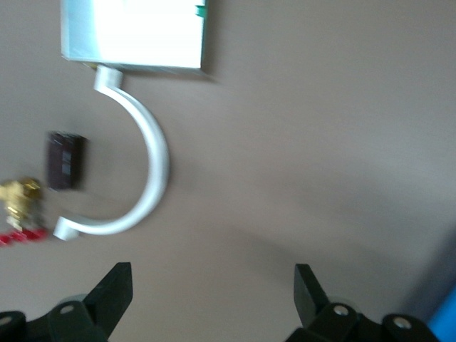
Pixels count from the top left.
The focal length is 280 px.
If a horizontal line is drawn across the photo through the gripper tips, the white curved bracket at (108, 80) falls above it.
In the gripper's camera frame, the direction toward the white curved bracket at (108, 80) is up.
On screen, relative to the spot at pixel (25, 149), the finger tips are lower.
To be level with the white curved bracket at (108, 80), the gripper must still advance 12.7 centimeters.
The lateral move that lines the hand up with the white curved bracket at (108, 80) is 11.3 centimeters left.
